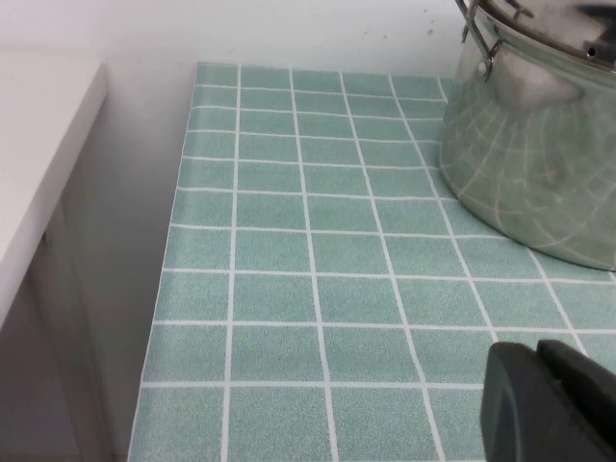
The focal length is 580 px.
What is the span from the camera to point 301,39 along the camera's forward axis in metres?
0.54

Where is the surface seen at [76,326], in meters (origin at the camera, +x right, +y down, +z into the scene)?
(-0.252, 0.097, 0.647)

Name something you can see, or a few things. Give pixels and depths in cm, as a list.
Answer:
- white counter [38, 145]: 42.1 cm
- pot [539, 164]: 35.0 cm

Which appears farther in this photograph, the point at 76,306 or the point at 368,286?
the point at 76,306

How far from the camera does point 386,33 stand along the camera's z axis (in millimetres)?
544

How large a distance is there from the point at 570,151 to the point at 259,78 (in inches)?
11.63

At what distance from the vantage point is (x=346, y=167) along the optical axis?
43.4 cm

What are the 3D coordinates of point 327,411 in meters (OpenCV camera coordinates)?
(0.011, 0.080, 0.271)

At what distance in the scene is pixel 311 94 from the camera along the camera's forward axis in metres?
0.52

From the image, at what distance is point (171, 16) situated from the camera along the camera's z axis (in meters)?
0.52

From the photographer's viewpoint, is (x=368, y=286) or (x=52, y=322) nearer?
(x=368, y=286)

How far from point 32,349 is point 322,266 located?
0.54 m

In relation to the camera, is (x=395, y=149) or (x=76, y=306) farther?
(x=76, y=306)

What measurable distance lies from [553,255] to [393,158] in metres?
0.14

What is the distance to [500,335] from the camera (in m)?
0.32

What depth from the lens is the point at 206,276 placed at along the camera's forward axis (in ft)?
1.09

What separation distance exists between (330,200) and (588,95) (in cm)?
16.7

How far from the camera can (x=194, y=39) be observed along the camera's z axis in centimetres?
53.7
